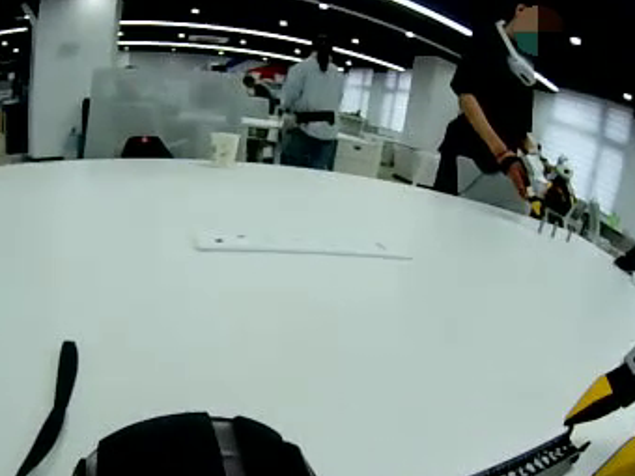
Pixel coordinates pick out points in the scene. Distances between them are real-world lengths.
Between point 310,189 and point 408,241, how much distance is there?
28.8 centimetres

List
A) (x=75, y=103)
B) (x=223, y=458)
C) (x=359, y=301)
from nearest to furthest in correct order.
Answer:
(x=223, y=458) → (x=359, y=301) → (x=75, y=103)

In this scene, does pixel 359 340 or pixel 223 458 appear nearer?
pixel 223 458

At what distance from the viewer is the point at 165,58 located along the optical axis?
518.0 cm

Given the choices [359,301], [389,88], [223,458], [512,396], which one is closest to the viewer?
[223,458]

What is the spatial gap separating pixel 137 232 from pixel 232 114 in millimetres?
705

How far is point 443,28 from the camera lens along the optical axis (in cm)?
516.0

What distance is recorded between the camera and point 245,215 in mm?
585

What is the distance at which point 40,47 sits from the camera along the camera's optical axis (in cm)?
355.3

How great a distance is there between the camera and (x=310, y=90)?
280.7 centimetres

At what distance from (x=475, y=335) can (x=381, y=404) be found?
18.0 cm

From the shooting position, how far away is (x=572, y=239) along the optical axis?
1.351 metres

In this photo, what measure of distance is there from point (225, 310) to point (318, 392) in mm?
116

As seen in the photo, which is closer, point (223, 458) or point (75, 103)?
point (223, 458)

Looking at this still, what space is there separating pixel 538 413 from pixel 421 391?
0.119 meters

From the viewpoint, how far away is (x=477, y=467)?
20.9 cm

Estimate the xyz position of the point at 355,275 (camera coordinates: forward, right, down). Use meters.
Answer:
(0.454, 0.044, 0.042)

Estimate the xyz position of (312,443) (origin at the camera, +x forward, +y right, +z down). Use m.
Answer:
(0.205, 0.001, 0.116)

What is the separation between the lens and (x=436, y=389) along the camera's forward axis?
28.0cm

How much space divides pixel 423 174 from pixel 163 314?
5.762 m

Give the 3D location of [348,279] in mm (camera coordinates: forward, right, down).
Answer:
(441, 35, 45)

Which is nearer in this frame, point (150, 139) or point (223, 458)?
point (223, 458)

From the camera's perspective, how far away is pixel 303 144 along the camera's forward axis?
9.640 ft
